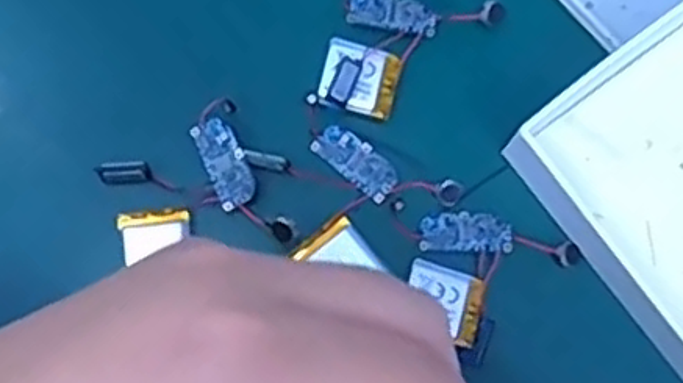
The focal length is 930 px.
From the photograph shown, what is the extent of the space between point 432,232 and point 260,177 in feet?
0.18

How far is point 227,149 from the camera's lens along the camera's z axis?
0.925 feet

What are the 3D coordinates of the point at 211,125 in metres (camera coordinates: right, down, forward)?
(-0.039, -0.020, 0.282)

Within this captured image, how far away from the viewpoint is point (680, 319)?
0.28 metres

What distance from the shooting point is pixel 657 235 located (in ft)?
0.95

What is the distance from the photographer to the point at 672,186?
0.29 m

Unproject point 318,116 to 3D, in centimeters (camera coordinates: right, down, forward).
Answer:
(-0.7, -2.3, 28.9)

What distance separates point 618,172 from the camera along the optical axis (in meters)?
0.29

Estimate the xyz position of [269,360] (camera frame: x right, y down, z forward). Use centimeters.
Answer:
(-1.2, 2.9, 15.6)

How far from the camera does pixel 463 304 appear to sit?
0.28 metres

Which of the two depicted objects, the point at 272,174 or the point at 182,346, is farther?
the point at 272,174

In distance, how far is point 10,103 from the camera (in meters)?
0.29

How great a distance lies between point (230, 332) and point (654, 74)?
0.19 m

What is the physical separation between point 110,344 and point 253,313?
1.09 inches

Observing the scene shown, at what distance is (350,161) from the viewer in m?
0.29

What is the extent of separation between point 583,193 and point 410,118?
0.06m

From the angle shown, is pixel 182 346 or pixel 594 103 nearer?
pixel 182 346

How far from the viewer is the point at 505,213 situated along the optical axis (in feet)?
0.94

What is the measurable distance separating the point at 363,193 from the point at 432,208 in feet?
0.07

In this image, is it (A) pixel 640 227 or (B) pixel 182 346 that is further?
(A) pixel 640 227

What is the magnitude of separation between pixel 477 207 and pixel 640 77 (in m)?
0.07
